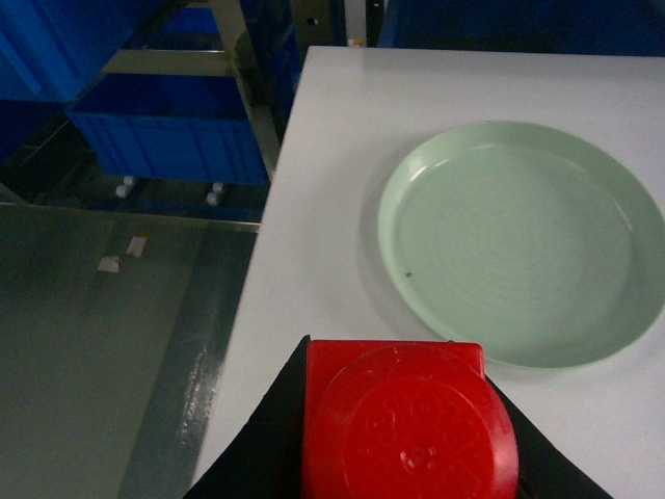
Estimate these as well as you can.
How far away from the viewer does the white table at pixel column 312, row 208 sit? The white table at pixel column 312, row 208 appears at a camera distance of 0.307 m.
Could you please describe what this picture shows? A glossy red object sits at the bottom of the view between dark gripper parts, with a round pale green plate on a white tabletop beyond it and blue bins in the background.
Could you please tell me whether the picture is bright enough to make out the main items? Yes, the lighting is adequate and the main items are easy to make out, though the floor area is rather dim.
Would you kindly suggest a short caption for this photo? Red object near a pale green plate
